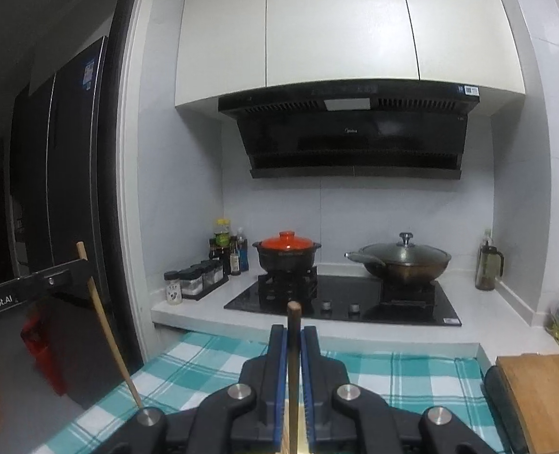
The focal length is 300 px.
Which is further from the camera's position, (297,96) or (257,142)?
(257,142)

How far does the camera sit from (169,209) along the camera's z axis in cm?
105.6

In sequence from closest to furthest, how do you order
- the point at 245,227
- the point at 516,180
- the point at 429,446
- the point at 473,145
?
the point at 429,446
the point at 516,180
the point at 473,145
the point at 245,227

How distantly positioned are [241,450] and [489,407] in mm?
664

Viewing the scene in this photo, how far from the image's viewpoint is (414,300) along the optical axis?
878 mm

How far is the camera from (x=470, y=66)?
2.270 feet

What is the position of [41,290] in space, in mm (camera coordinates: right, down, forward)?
(-148, 34, 135)

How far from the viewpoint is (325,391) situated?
0.078 meters

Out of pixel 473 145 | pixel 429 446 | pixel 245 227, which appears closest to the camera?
pixel 429 446

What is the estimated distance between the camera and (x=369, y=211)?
4.043ft

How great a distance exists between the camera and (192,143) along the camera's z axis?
117.7 centimetres

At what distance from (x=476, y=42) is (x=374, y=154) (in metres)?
0.609

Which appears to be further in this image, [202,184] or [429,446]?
[202,184]

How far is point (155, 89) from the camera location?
0.925m

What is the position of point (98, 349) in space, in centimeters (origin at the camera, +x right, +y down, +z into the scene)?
(-79.0, 50.3, 101.4)

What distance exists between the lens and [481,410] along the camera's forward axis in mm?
421

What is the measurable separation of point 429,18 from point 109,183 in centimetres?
117.7

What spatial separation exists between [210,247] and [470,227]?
3.823ft

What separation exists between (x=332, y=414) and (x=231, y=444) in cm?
3.0

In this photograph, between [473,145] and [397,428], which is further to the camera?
[473,145]

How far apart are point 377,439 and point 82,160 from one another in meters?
1.180

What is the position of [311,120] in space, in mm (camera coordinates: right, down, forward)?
(116, -404, 1060)

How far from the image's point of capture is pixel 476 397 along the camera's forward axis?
1.528ft
